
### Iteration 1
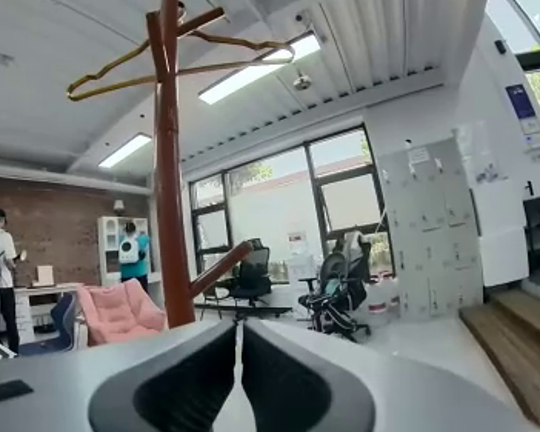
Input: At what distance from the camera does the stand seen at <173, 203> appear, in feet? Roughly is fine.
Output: 1 ft.

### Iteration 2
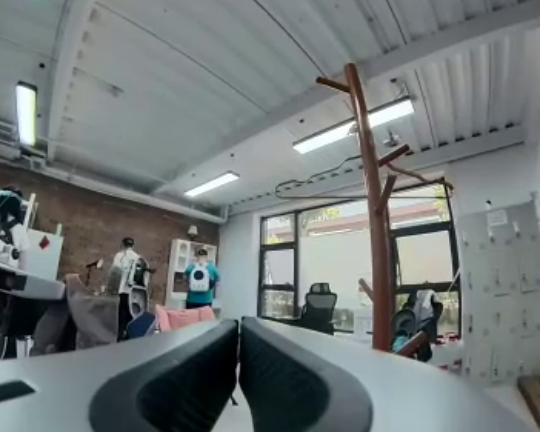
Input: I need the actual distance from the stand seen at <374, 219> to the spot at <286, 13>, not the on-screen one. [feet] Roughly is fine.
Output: 6 ft.
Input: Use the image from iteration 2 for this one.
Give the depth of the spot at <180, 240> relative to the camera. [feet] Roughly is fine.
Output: 15 ft.
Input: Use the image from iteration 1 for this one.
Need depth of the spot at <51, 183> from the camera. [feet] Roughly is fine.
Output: 10 ft.
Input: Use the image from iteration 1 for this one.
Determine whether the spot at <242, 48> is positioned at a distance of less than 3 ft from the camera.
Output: No.
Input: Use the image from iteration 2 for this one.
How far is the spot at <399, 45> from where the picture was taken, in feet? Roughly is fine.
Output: 5 ft.
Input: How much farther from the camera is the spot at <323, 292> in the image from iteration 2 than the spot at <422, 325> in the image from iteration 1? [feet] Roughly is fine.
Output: 5 ft.
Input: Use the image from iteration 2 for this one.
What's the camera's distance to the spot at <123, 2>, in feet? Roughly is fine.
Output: 4 ft.
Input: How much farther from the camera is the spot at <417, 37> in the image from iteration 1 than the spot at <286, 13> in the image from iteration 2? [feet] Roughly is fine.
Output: 2 ft.
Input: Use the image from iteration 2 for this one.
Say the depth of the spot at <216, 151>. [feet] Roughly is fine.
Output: 10 ft.
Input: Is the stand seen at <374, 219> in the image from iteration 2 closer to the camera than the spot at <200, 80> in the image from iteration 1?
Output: Yes.
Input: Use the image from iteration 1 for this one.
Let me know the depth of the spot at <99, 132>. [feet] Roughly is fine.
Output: 9 ft.
